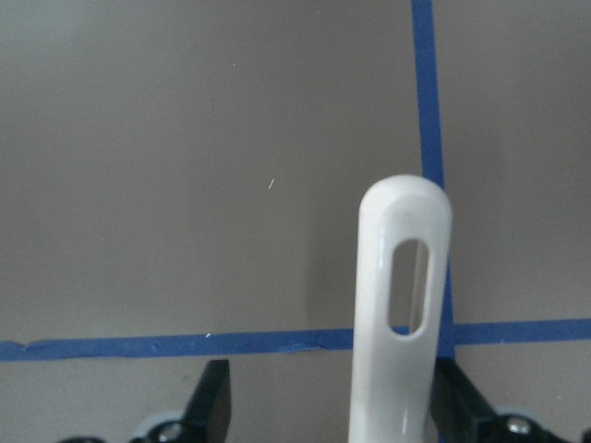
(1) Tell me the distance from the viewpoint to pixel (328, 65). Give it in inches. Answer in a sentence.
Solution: From where the picture was taken, pixel (328, 65) is about 8.0 in away.
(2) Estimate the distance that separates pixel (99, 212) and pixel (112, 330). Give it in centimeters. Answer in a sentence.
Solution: The real-world distance between pixel (99, 212) and pixel (112, 330) is approximately 5.6 cm.
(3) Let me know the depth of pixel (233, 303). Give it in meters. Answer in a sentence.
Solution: The camera sees pixel (233, 303) at a depth of 0.201 m.
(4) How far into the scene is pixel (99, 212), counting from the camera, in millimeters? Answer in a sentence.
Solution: Pixel (99, 212) sits 204 mm from the camera.
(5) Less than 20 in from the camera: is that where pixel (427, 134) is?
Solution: yes
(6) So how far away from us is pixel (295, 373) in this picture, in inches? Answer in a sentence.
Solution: Relative to the camera, pixel (295, 373) sits at a depth of 7.8 in.
